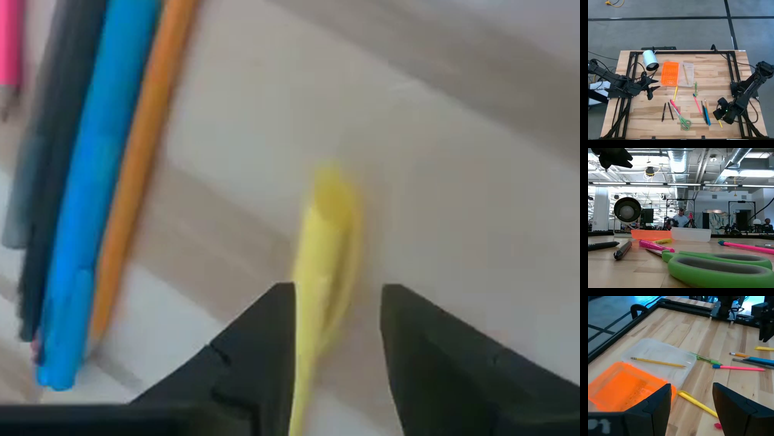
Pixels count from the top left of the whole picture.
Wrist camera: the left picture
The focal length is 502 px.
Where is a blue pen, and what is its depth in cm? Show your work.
Pixel: (95, 181)
Edge pixels: (70, 168), (118, 178)
Size in pixels = √((118 − 70)² + (178 − 168)²) = 49 px
Physical size ≈ 1.5 cm
Distance from the camera = focal length × physical size / size in pixels = 502 × 1.5 / 49 = 15.4 cm
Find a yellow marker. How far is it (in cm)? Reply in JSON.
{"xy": [322, 269], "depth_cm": 13.7}
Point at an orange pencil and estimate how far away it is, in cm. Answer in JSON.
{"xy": [155, 112], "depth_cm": 14.5}
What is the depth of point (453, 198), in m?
0.13
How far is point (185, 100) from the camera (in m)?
0.15
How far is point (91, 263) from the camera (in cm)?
15.7
